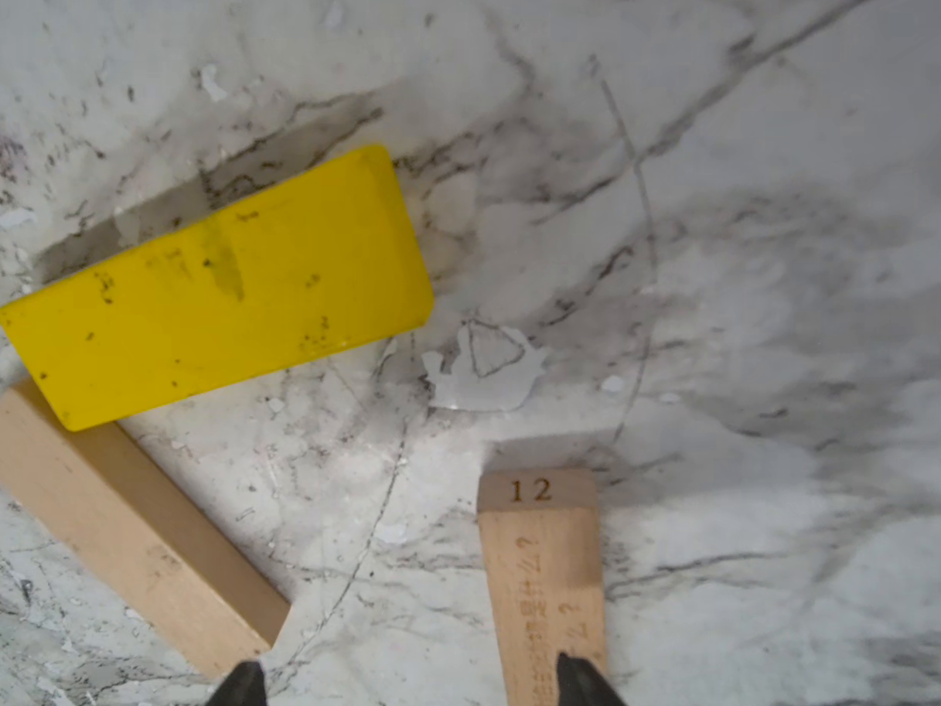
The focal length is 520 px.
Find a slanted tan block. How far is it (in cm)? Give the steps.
Pixel: (127, 524)
Edges: (91, 570), (173, 480)
Apparent span = √((173 − 91)² + (570 − 480)²) = 122 px
True span ≈ 3.2 cm
Depth = focal length × true span / apparent span = 520 × 3.2 / 122 = 13.6 cm
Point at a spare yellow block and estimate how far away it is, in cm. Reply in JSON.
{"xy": [213, 291], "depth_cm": 9.8}
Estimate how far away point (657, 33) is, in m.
0.080
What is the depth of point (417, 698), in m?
0.160
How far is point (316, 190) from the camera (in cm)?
8.6
